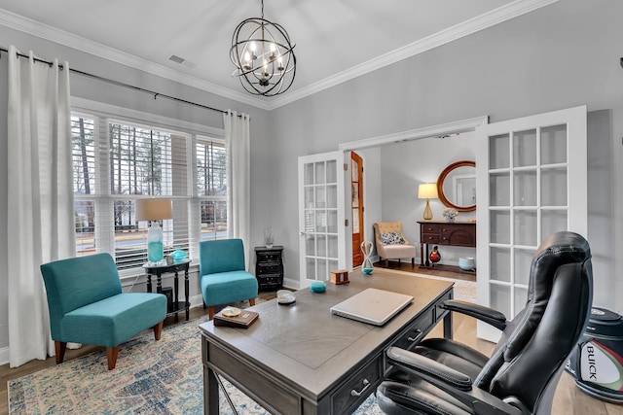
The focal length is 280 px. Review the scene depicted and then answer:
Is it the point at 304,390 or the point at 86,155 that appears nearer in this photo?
the point at 304,390

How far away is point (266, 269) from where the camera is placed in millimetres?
4191

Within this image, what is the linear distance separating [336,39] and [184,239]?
2.96 m

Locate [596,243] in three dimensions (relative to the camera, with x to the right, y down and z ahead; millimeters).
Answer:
(2216, 280, 2197)

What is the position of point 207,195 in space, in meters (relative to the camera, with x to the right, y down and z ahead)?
(-1.42, -0.16, 3.87)

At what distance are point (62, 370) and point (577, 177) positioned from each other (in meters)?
4.33

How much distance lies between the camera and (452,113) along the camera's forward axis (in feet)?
9.45

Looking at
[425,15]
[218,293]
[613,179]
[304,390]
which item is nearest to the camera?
[304,390]

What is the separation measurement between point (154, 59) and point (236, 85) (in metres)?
1.01

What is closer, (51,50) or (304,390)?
(304,390)

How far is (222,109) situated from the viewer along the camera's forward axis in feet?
13.3

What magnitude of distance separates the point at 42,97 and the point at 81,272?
5.29 feet

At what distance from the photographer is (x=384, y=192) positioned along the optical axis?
6816mm

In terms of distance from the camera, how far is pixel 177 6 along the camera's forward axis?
2.40m

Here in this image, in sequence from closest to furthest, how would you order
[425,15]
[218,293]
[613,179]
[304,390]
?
[304,390]
[613,179]
[425,15]
[218,293]

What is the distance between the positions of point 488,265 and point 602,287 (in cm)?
75

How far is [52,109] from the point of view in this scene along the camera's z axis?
8.41 ft

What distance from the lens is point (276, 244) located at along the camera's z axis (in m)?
4.61

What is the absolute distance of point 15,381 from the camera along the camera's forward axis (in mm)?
2133

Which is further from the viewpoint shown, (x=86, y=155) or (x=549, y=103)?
(x=86, y=155)

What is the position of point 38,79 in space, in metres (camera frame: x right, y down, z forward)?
(-2.43, -1.14, 2.51)

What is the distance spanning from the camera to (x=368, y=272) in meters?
2.18

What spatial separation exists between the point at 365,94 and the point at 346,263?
86.0 inches
